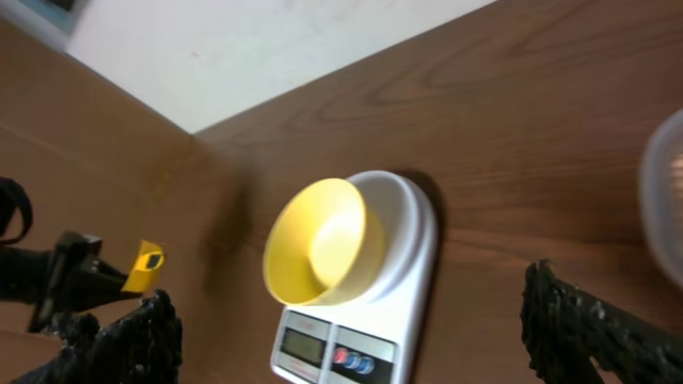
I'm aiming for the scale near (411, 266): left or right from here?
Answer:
Right.
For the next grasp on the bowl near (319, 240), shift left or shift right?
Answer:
Left.
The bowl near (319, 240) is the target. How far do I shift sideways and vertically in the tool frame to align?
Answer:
Left 2.1 cm, then down 12.5 cm.
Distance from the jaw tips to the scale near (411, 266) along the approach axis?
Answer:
Around 16.5 cm.
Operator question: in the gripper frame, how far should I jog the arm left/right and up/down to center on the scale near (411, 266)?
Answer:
Right 6.0 cm, then down 10.6 cm.
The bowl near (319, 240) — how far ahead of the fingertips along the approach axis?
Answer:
Around 23.3 cm.
